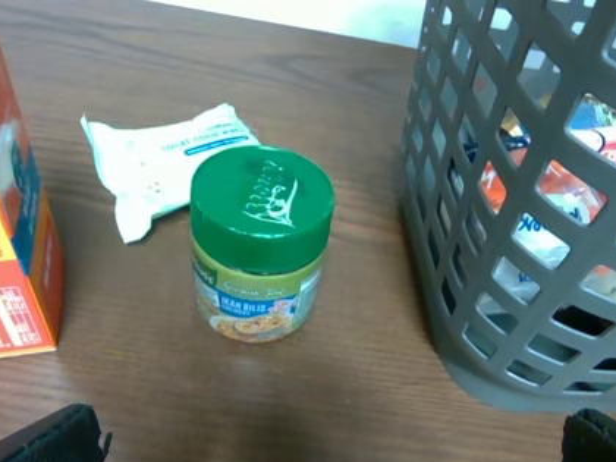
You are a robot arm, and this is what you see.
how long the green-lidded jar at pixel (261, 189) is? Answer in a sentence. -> I'd put the green-lidded jar at pixel (261, 189) at 3.9 in.
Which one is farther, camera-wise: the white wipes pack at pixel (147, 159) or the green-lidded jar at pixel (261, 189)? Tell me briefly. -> The white wipes pack.
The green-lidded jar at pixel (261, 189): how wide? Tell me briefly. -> 2.3 in, roughly.
